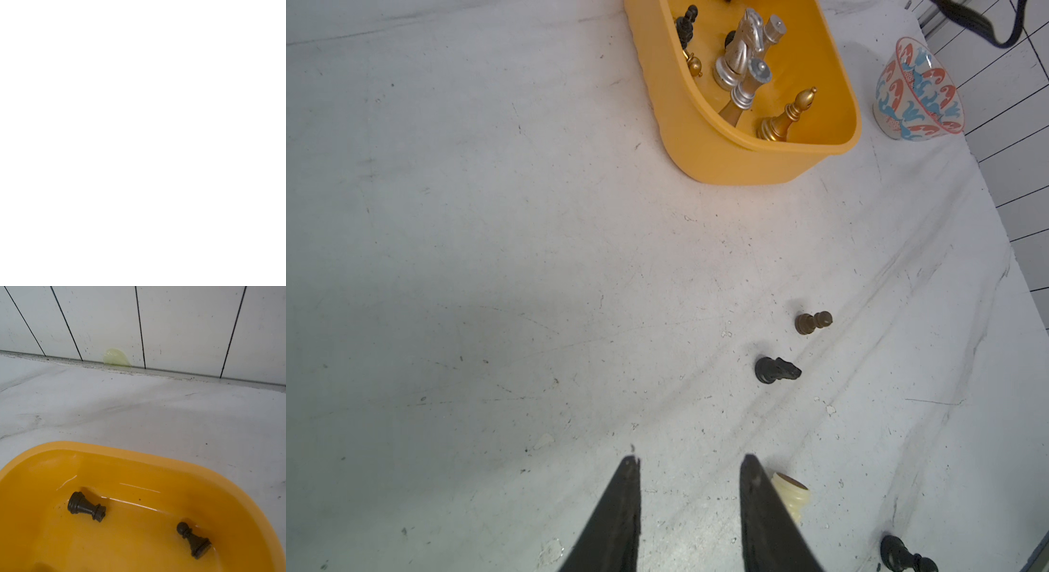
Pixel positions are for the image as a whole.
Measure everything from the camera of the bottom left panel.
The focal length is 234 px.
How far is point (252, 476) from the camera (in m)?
0.178
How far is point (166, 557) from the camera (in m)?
0.169
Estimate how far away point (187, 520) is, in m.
0.169
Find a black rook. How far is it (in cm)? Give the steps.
Pixel: (85, 506)
Endpoints: (69, 498), (103, 518)
Size in pixels = sqrt((103 - 69)^2 + (518 - 498)^2) = 39 px
Actual size ≈ 2.9 cm
Depth = focal length * actual size / size in pixels = 234 * 2.9 / 39 = 17.4 cm
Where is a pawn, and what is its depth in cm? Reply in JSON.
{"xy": [193, 540], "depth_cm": 16.3}
